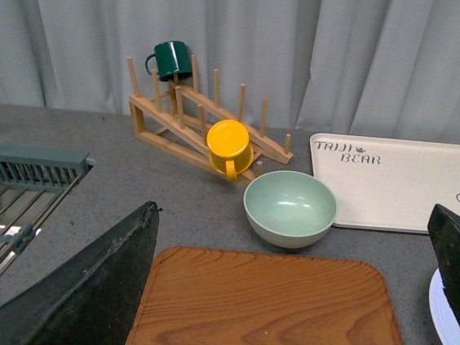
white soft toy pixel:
Not in frame.
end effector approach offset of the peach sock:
Not in the image.
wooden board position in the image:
(261, 297)
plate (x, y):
(434, 312)
